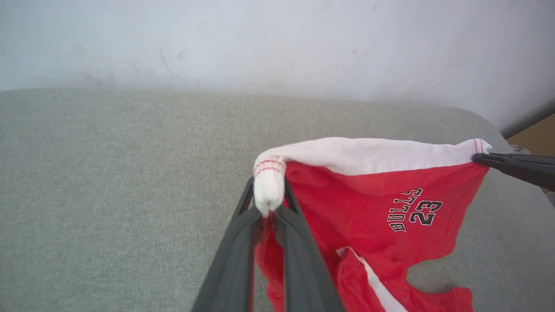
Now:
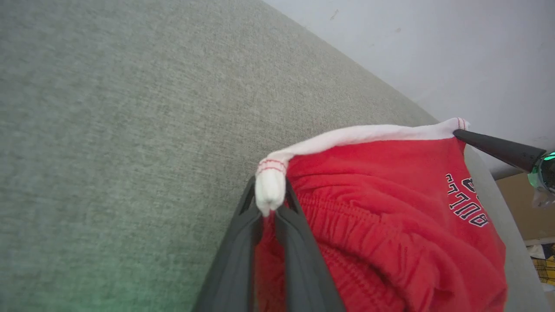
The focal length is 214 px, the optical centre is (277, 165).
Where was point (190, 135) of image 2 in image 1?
[199, 250]
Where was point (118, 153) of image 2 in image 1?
[173, 272]
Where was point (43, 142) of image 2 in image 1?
[145, 279]
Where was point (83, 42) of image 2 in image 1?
[142, 222]
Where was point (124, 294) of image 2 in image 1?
out of view
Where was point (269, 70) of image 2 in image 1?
[236, 180]
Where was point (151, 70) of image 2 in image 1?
[174, 222]
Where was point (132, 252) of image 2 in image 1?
out of view
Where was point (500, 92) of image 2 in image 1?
[486, 54]
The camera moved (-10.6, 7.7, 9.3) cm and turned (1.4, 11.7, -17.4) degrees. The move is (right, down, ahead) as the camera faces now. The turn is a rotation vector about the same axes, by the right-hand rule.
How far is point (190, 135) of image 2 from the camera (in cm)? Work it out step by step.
Same point in image 1: (199, 250)
Lens distortion: small
With the camera's turn undone = (199, 250) rotated by (-1.4, -11.7, 17.4) degrees = (117, 229)
Parallax in y = 229 − 135 = 94 px
Pixels from centre = 229 − 165 = 64 px
Depth = (focal length × move down − pixels from centre × move ahead) ÷ parallax = (214 × 7.7 − 64 × 9.3) ÷ 94 = (1647.8 − 595.2) ÷ 94 = 1052.6 ÷ 94 = 11.2 cm
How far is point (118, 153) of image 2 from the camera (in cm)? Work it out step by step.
Same point in image 1: (173, 272)
Lens distortion: small
With the camera's turn undone = (173, 272) rotated by (-1.4, -11.7, 17.4) degrees = (76, 246)
Parallax in y = 246 − 153 = 93 px
Pixels from centre = 246 − 165 = 81 px
Depth = (focal length × move down − pixels from centre × move ahead) ÷ parallax = (214 × 7.7 − 81 × 9.3) ÷ 93 = (1647.8 − 753.3) ÷ 93 = 894.5 ÷ 93 = 9.6 cm
